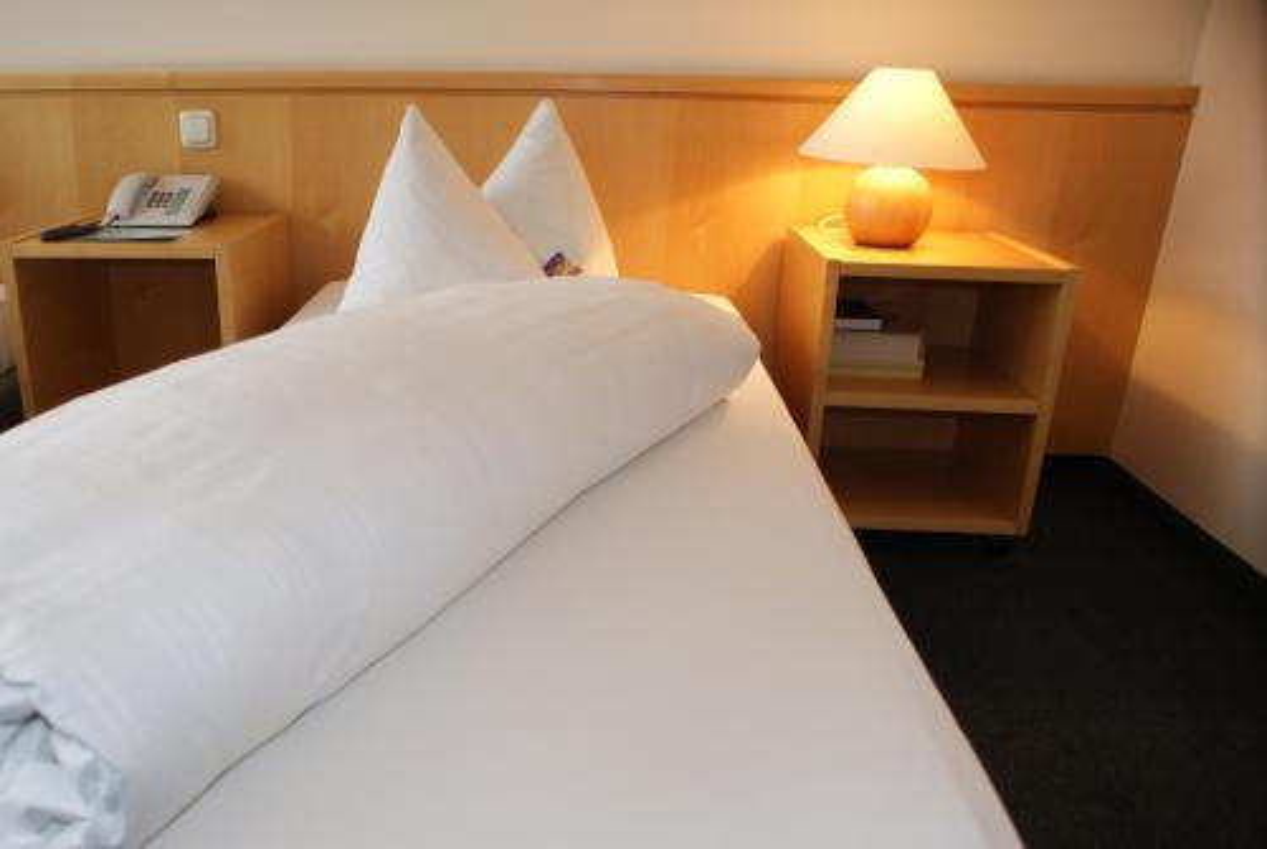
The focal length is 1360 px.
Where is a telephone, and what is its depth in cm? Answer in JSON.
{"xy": [160, 201], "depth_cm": 271.5}
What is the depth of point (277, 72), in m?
2.77
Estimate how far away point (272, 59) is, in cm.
280.1
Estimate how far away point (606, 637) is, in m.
1.54
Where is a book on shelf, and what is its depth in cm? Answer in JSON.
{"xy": [878, 348], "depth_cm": 271.7}
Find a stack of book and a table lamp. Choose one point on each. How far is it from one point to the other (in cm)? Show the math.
Stack of book: pixel (872, 345), depth ~ 271.7 cm
Table lamp: pixel (893, 153), depth ~ 254.6 cm
Difference across the image ~ 35.0 cm
Depth difference = 271.7 - 254.6 = 17.1 cm
Straight-line distance = sqrt(difference across the image**2 + depth difference**2) = sqrt(35.0**2 + 17.1**2) = 39.0 cm
